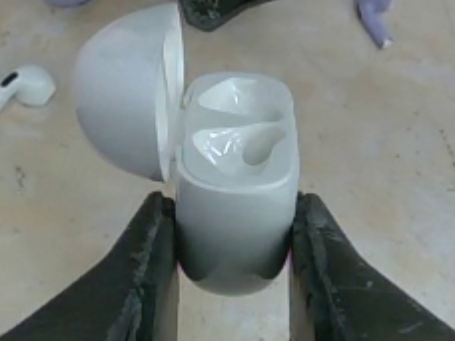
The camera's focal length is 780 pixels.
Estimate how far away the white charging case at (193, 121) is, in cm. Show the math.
Real span ≈ 4.7 cm
Edge pixels: (119, 19), (287, 250)
Apparent span = √((287 − 119)² + (250 − 19)²) = 286 px
Depth = focal length × real span ÷ apparent span = 780 × 4.7 ÷ 286 = 12.8 cm
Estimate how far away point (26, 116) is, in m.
0.298
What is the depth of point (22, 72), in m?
0.295
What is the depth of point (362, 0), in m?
0.345
